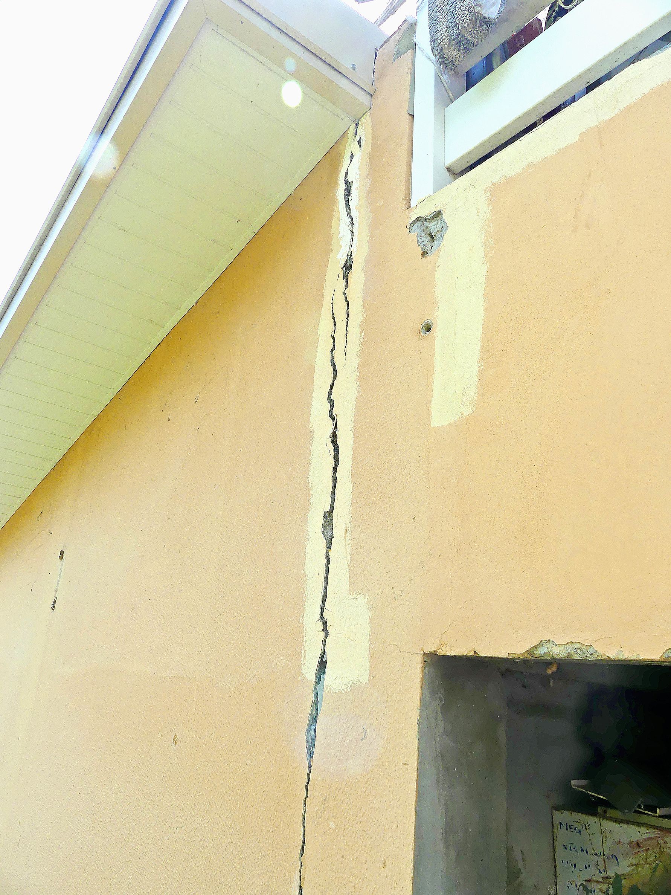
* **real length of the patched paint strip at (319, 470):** 1.85 m
